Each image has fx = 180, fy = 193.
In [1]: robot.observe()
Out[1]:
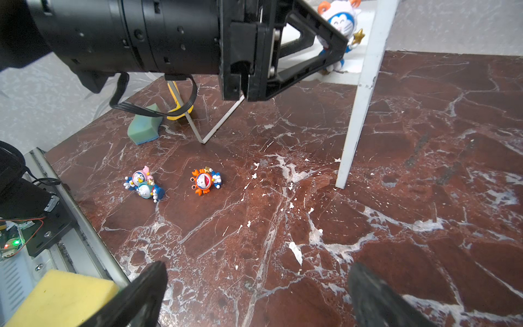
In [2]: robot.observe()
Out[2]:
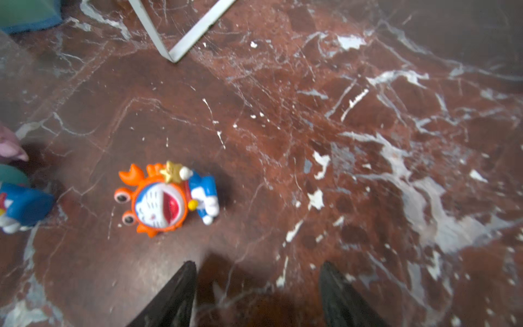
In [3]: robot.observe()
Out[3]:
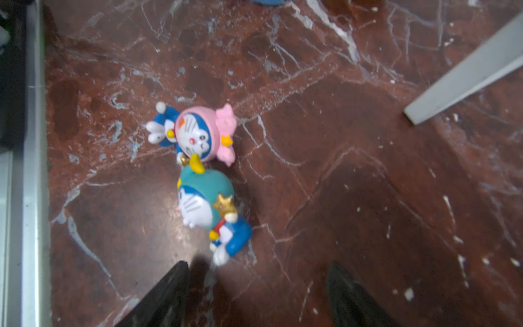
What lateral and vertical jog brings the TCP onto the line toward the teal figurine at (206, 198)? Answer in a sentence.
In its own frame, the gripper should go toward the teal figurine at (206, 198) by 0.8 inches to the left and 1.5 inches up.

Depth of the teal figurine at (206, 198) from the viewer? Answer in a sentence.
The teal figurine at (206, 198) is at a depth of 3.3 inches.

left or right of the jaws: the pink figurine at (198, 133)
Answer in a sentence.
Aligning the TCP with the pink figurine at (198, 133) requires a shift to the left.

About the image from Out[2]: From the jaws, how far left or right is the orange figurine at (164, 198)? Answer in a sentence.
Relative to the jaws, the side-to-side position of the orange figurine at (164, 198) is 1.7 inches to the left.

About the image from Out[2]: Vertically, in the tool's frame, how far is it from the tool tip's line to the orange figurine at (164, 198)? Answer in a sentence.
The gripper's vertical error to the orange figurine at (164, 198), expressed in its own frame, is 1.3 inches up.

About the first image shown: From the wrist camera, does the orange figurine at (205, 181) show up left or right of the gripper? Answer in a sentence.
Measured against the claw, the orange figurine at (205, 181) lies left.

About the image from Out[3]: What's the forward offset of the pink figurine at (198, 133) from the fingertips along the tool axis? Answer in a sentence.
The forward offset of the pink figurine at (198, 133) from the gripper's fingertips along the approach axis is 1.2 inches.

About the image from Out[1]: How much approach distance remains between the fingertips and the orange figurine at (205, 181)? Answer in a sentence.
Measured along the approach axis, the fingertips are short of the orange figurine at (205, 181) by 7.9 inches.

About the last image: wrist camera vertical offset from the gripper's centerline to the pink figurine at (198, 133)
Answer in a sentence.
In the wrist view, the vertical jog that puts the tool tip in line with the pink figurine at (198, 133) is 2.3 inches up.

